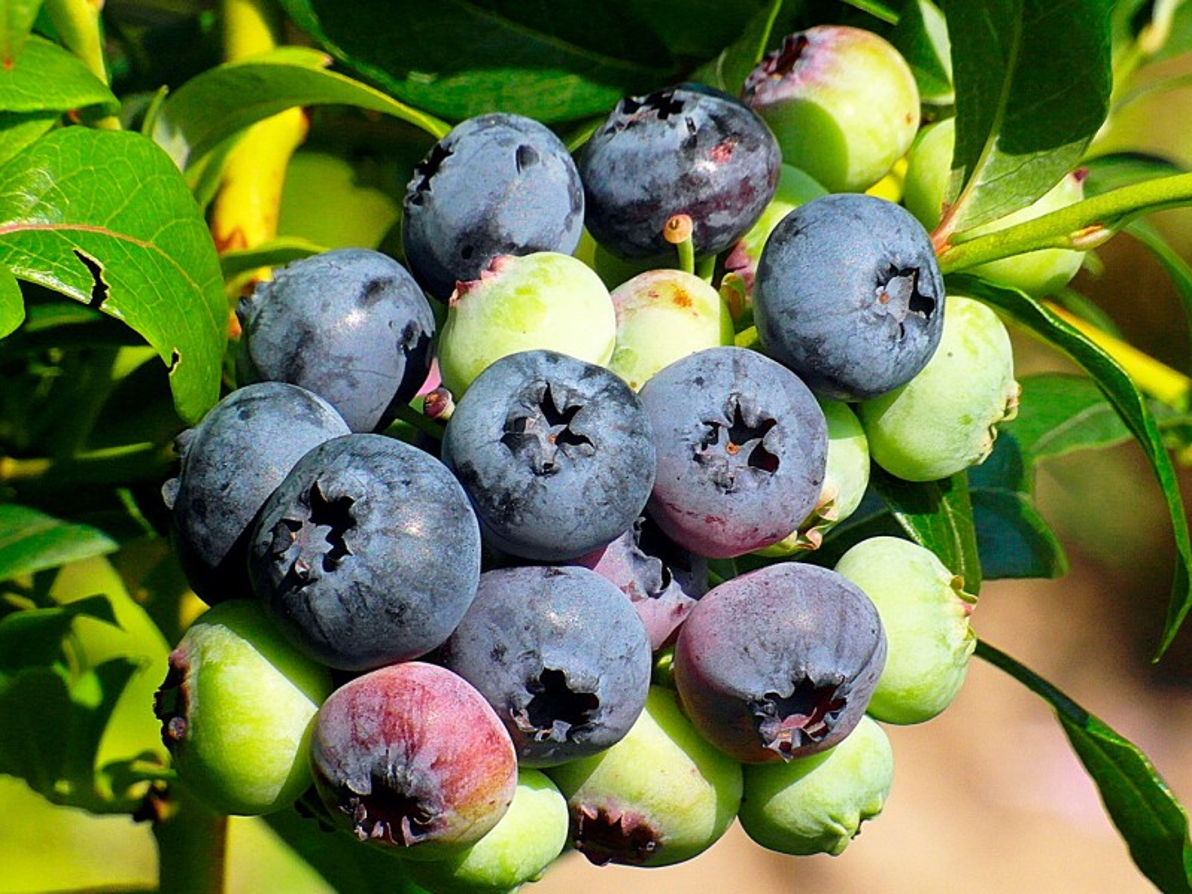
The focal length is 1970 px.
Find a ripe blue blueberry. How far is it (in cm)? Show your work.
Position in the image: (365, 553)
Opposite edges: (347, 669), (383, 437)
Size in the image = sqrt((383 - 347)**2 + (669 - 437)**2) = 235 px
Physical size ~ 1.5 cm
Depth = focal length * physical size / size in the image = 1970 * 1.5 / 235 = 12.6 cm
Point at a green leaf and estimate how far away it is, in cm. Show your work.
Position in the image: (261, 100)
Opposite edges: (148, 118), (440, 121)
Size in the image = sqrt((440 - 148)**2 + (121 - 118)**2) = 292 px
Physical size ~ 2.5 cm
Depth = focal length * physical size / size in the image = 1970 * 2.5 / 292 = 16.9 cm
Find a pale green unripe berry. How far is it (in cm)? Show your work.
Position in the image: (240, 709)
Opposite edges: (231, 599), (249, 814)
Size in the image = sqrt((249 - 231)**2 + (814 - 599)**2) = 216 px
Physical size ~ 1.4 cm
Depth = focal length * physical size / size in the image = 1970 * 1.4 / 216 = 12.8 cm
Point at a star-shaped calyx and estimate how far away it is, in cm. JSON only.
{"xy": [735, 444], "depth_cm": 13.4}
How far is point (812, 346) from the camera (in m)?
0.137
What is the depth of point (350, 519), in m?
0.124
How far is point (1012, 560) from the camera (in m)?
0.189
